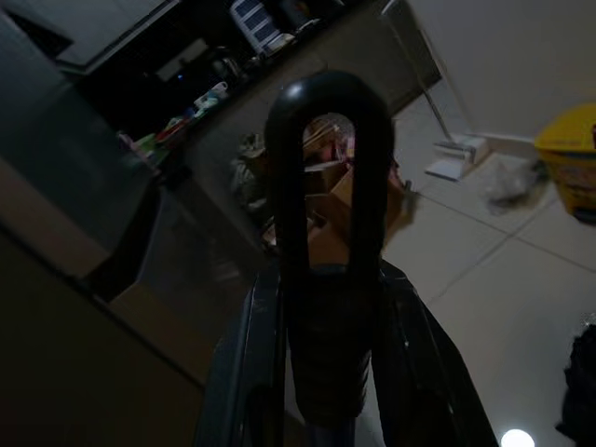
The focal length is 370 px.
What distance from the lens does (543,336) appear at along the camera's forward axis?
860mm

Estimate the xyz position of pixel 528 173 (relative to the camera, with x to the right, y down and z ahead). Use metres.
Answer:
(0.736, -0.164, 1.184)

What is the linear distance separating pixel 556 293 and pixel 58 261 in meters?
1.054

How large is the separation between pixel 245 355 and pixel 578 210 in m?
1.187

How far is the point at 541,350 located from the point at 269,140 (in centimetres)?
99.8

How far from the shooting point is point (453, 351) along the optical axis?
0.071m

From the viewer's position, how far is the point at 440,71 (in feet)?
4.687

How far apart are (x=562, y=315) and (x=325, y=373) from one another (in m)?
1.005

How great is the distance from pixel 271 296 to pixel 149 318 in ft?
1.445

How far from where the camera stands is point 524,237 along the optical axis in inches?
43.70

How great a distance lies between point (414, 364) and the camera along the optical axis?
0.211ft

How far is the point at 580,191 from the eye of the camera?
926mm

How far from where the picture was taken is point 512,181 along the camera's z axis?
1.170 meters

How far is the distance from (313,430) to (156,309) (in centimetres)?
40.5

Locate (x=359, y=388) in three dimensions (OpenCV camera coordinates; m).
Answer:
(0.017, 0.045, 0.102)

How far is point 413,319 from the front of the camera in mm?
73

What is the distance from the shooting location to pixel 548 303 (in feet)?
2.997

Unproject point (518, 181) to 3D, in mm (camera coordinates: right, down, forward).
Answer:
(690, -138, 1163)
